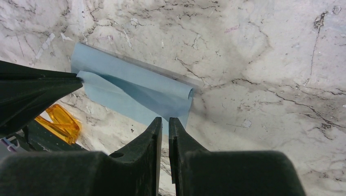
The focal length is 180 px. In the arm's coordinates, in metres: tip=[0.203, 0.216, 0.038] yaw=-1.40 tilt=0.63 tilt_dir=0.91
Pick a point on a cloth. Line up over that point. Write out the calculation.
Cloth: pixel (134, 94)
Where the gripper would land: (176, 109)
Gap right in the picture ≈ -0.044 m
Gap up in the picture ≈ 0.010 m
Picture right, in the arm's axes = (cos(yaw), sin(yaw)) = (cos(-1.40), sin(-1.40)) = (0.170, -0.985)
Picture up, in the arm's axes = (-sin(yaw), cos(yaw)) = (0.985, 0.170)
Move = gap right * picture right + gap up * picture up = -0.044 * (0.170, -0.985) + 0.010 * (0.985, 0.170) = (0.002, 0.045) m
Goal = tip + move = (0.203, 0.216) + (0.002, 0.045) = (0.205, 0.261) m
Length of the move = sqrt(0.002^2 + 0.045^2) = 0.045 m
Already lined up (within 0.02 m)? 0.045 >= 0.02, so no
